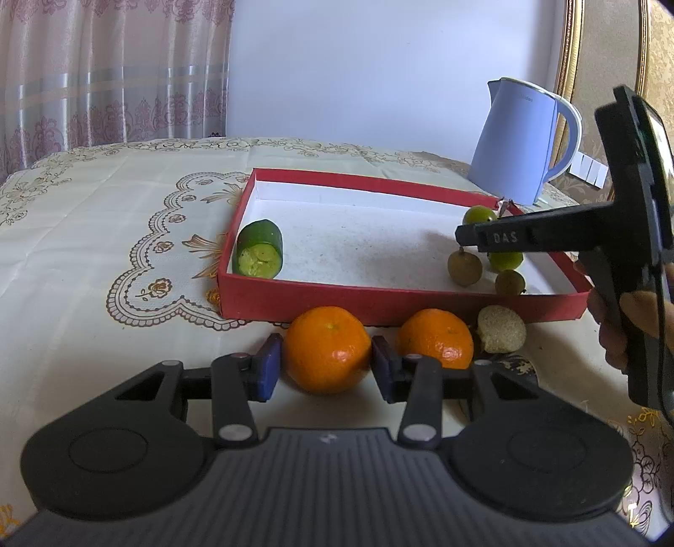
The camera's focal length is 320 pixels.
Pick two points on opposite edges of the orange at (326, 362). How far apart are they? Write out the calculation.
Real size ≈ 4.2 cm
Edge pixels: (326, 306), (326, 393)
Size in the image = 393 - 306 = 87 px
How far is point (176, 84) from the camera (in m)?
0.903
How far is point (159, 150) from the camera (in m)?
0.460
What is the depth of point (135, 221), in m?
0.261
